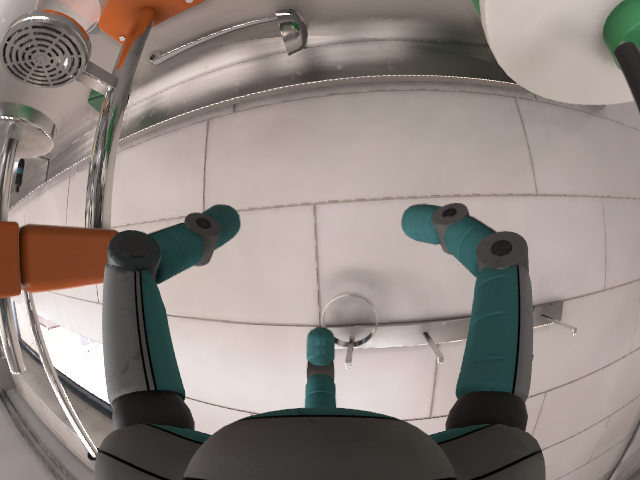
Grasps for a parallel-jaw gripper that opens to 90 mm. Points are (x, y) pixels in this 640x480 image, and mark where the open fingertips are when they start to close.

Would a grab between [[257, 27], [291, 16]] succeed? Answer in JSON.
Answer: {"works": false, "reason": "slips"}

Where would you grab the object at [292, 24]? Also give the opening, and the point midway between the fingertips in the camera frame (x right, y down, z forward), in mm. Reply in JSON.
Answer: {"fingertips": [[278, 34], [312, 26]], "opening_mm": 56, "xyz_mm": [-38, -322, 308]}

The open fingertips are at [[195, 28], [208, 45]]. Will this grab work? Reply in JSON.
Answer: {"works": true}

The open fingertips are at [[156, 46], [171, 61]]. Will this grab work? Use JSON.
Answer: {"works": false, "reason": "off_balance"}

